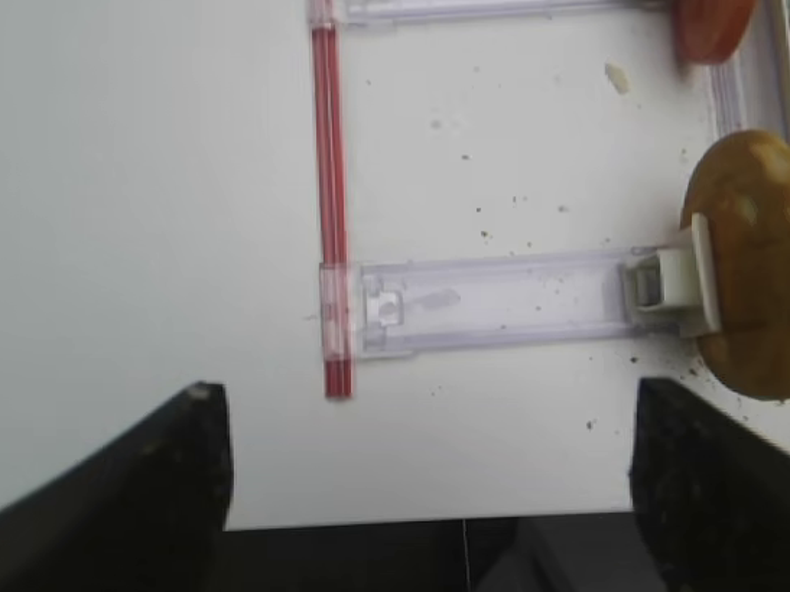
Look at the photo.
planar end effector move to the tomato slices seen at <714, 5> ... Right 10.3 cm, up 6.4 cm.
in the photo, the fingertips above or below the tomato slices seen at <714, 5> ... Below.
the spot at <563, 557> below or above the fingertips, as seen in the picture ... Below.
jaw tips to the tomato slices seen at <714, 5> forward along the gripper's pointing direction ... 16.8 cm.
